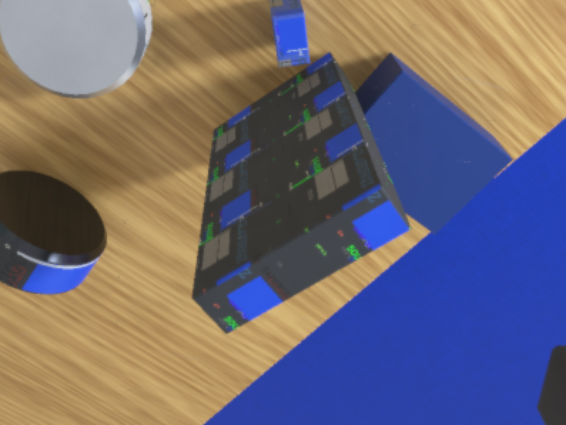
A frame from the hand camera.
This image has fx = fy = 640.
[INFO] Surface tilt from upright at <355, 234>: 90°
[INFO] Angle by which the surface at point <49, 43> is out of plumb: 90°
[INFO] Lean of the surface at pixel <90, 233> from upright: 0°
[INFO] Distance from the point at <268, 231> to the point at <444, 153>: 6.8 inches
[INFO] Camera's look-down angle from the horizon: 60°
